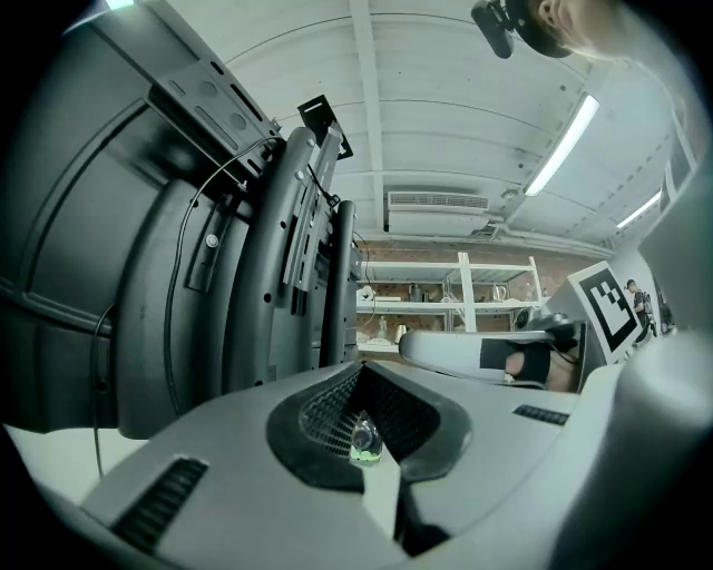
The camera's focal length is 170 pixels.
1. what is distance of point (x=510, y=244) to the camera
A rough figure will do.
224 cm from the camera.
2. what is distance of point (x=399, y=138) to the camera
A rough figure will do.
136 cm from the camera.
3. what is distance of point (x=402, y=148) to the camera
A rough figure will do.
147 cm from the camera.
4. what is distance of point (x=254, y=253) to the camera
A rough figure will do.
16 cm from the camera.
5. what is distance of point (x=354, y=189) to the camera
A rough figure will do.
201 cm from the camera.
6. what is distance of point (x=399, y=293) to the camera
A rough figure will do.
230 cm from the camera.
